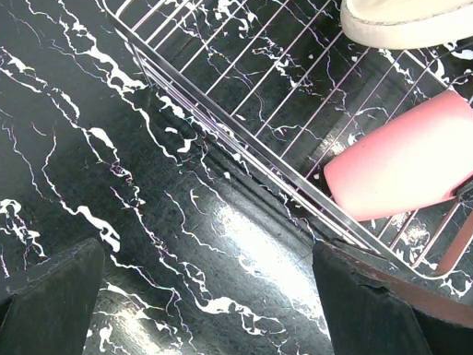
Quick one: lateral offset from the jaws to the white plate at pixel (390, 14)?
133 mm to the right
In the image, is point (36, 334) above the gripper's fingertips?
no
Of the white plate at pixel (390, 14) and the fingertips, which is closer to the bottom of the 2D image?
the fingertips
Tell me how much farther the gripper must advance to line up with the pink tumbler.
111 mm
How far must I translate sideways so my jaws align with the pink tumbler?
144 mm to the right
